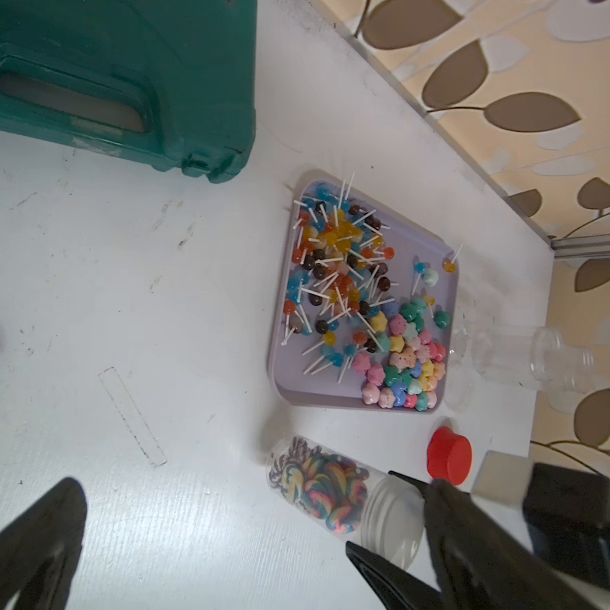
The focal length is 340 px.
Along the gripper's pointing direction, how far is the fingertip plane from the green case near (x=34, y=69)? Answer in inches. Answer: 7.0 inches
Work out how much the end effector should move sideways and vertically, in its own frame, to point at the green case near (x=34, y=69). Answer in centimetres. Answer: 13.2 centimetres to the left / 11.3 centimetres up
